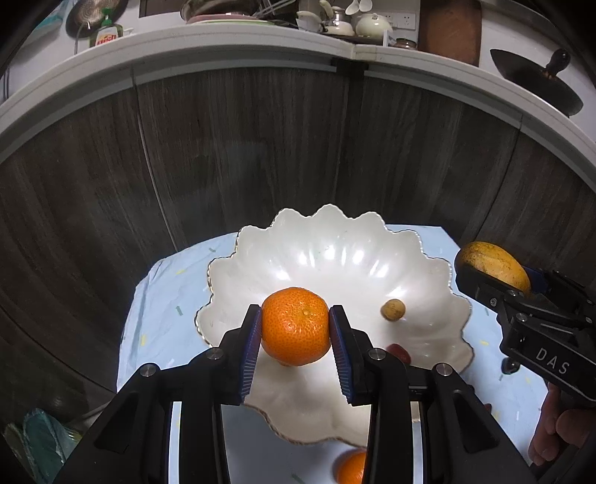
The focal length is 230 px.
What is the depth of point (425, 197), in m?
0.43
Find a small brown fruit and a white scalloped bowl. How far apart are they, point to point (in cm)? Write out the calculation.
Small brown fruit: pixel (394, 309), depth ≈ 24.3 cm
White scalloped bowl: pixel (358, 264), depth ≈ 30.8 cm
Gap in the image plane ≈ 5.7 cm
Depth gap = 30.8 − 24.3 = 6.5 cm
Straight-line distance = √(gap in the image plane² + depth gap²) = √(5.7² + 6.5²) = 8.6 cm
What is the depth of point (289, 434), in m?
0.12
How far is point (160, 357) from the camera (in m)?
0.21
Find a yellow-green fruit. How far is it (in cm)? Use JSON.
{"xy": [487, 257], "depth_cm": 11.4}
